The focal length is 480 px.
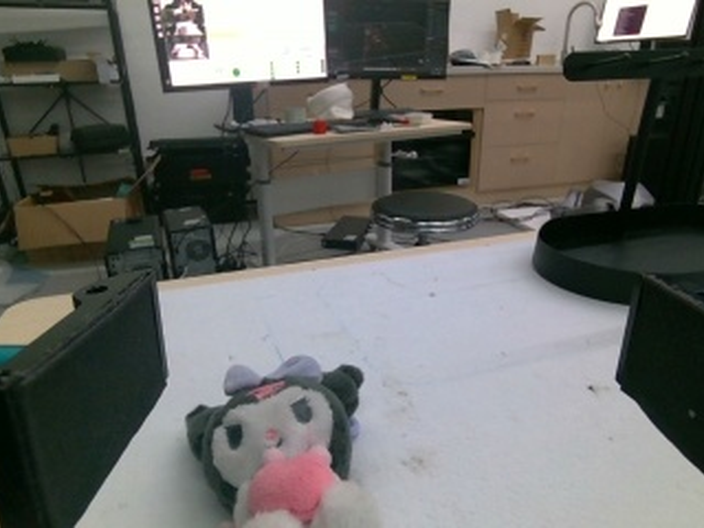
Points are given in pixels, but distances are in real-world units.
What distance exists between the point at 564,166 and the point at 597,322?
308.6cm

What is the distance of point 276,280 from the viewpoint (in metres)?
0.446

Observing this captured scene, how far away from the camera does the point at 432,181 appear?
294.5cm

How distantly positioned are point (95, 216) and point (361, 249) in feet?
4.134

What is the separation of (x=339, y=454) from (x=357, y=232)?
2240mm

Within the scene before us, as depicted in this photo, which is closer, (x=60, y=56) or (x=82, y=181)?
(x=60, y=56)

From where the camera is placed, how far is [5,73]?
2.453m

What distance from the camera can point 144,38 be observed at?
8.687ft

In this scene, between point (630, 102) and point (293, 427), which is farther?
point (630, 102)

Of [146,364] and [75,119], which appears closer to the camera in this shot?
[146,364]

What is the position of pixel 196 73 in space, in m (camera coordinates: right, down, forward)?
(-0.509, -0.624, 1.551)

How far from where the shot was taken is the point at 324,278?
17.81 inches

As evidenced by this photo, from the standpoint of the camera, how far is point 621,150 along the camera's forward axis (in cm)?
321.9

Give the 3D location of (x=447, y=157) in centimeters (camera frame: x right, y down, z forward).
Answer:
(58.1, -65.0, 292.2)

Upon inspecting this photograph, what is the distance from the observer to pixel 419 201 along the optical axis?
145.5 centimetres

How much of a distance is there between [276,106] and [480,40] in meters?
1.569

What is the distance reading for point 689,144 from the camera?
2.438 m

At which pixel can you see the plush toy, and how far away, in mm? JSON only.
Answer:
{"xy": [282, 454], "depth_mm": 178}
